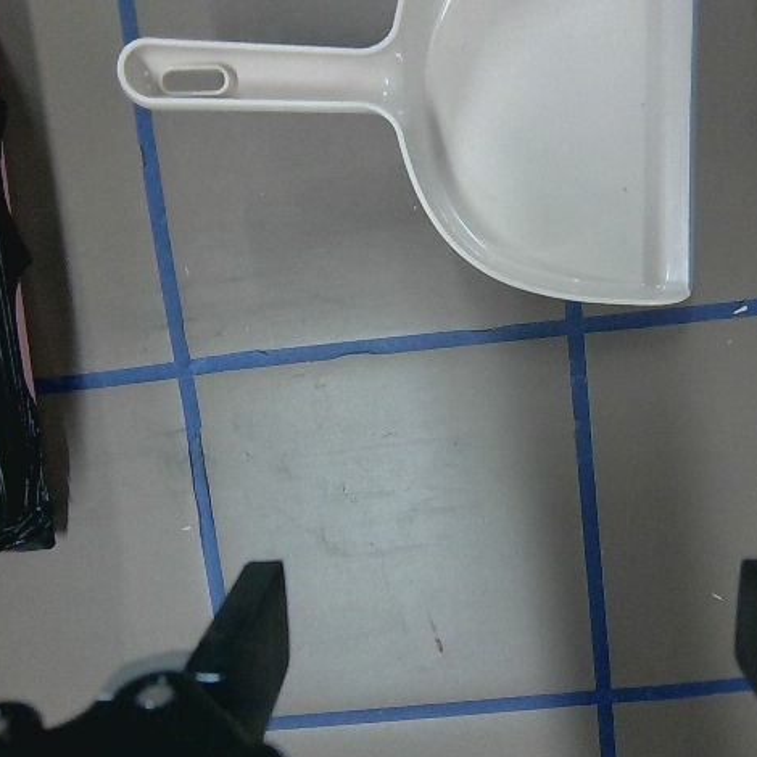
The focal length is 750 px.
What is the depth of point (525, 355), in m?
0.451
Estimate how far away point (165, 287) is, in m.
0.452
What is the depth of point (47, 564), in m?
0.481
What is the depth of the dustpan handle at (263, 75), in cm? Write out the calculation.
True size ~ 12.9 cm
Opposite edges: (118, 72), (398, 78)
Size in pixels = sqrt((398 - 118)**2 + (78 - 72)**2) = 280 px
Distance from the camera = focal length * true size / size in pixels = 750 * 12.9 / 280 = 34.6 cm
